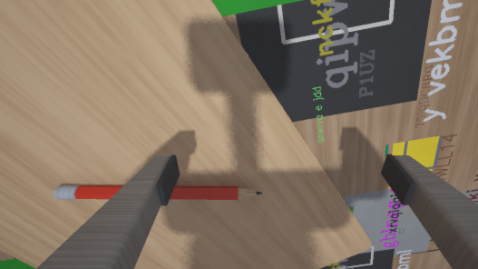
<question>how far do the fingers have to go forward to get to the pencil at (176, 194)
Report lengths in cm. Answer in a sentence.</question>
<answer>The remaining forward travel before the fingers are even with the pencil at (176, 194) is 3.4 centimeters.</answer>
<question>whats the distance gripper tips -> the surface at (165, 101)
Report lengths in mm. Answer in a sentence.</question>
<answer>Measured from the fingertips, the surface at (165, 101) is 79 millimeters away.</answer>
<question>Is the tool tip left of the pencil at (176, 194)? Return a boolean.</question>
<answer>False</answer>
